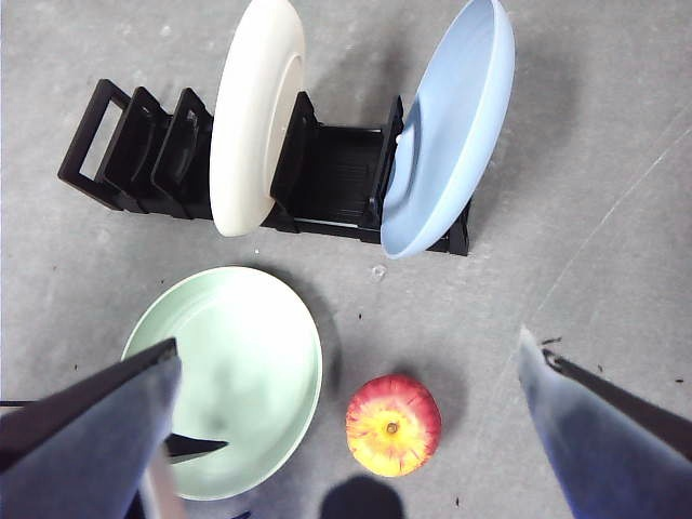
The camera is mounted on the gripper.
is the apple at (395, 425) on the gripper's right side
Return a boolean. True
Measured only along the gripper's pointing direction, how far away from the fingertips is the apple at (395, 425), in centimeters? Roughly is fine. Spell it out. Sixteen centimetres
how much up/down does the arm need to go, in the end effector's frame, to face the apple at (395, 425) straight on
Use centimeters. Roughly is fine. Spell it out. Sixteen centimetres down
